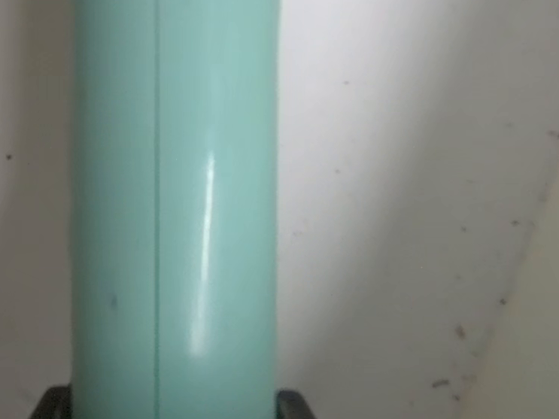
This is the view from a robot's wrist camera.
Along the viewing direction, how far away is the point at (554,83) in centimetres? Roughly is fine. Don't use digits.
thirteen centimetres
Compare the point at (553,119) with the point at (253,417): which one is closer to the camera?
the point at (253,417)
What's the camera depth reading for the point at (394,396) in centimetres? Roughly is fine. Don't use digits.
fourteen centimetres
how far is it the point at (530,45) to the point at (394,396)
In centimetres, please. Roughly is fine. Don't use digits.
eight centimetres
